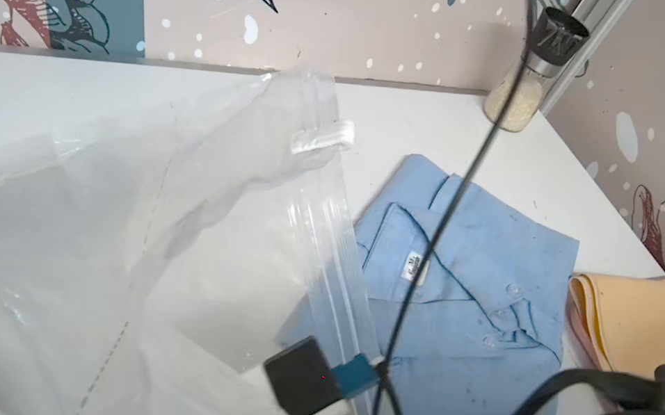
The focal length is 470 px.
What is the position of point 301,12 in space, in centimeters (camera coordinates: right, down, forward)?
(-3.6, -20.6, 57.0)

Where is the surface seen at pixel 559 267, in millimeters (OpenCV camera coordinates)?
(216, 55, 445)

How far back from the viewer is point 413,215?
1.421 ft

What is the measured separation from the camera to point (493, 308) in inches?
15.40

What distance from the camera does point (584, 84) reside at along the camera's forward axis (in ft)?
2.336

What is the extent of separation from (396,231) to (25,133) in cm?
31.4

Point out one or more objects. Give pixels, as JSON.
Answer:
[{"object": "bag", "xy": [67, 263]}]

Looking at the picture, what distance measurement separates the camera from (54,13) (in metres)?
0.471

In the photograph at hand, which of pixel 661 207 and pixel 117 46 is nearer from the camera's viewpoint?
pixel 117 46

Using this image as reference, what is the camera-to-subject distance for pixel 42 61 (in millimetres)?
440

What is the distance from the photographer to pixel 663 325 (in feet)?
1.550

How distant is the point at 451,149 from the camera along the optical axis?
0.571m

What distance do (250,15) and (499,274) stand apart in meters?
0.374

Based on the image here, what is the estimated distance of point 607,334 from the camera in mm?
422

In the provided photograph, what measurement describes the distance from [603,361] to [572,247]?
0.372 feet

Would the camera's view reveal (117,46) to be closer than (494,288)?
No

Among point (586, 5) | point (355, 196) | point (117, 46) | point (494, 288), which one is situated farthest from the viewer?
point (586, 5)

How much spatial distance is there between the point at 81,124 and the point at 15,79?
7.0 cm
